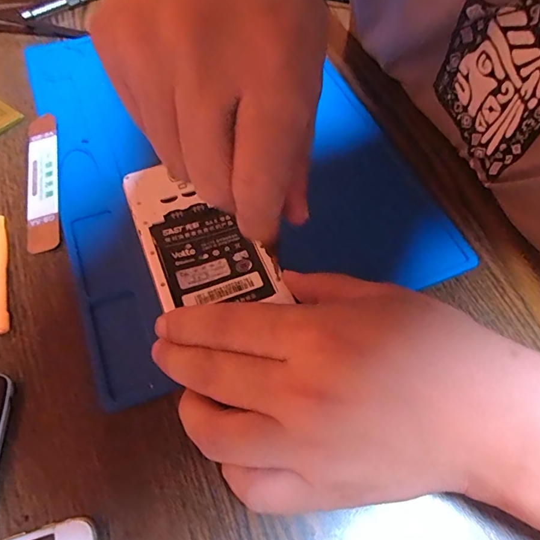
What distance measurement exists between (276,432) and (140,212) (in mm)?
165

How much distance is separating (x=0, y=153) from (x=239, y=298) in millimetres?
209

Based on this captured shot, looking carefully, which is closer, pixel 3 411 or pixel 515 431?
pixel 515 431

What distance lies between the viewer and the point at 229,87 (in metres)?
0.134

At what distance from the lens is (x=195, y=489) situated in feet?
0.622

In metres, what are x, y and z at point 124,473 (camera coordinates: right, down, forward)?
(-0.068, 0.096, 0.193)

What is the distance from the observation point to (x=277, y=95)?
13.6 cm

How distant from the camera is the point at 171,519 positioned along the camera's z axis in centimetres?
18.2

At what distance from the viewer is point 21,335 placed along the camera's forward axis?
23.3 cm

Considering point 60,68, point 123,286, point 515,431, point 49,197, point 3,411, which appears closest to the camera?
point 515,431

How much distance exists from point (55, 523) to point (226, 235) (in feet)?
0.548

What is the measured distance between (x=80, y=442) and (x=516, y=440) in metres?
0.193

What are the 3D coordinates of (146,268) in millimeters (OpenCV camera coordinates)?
(-73, 0, 251)

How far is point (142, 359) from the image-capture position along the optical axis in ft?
0.722

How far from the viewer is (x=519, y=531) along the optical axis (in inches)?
6.88

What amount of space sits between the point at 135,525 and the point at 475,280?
22.3 centimetres

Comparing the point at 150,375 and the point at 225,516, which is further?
the point at 150,375

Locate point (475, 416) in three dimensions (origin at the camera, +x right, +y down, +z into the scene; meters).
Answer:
(0.078, 0.056, 0.148)

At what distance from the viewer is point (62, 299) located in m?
0.243

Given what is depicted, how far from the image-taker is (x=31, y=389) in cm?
21.7

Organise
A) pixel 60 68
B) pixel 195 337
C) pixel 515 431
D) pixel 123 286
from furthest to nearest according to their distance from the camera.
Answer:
pixel 60 68 → pixel 123 286 → pixel 195 337 → pixel 515 431

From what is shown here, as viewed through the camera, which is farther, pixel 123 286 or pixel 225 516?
pixel 123 286

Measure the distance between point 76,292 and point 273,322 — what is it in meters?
0.138
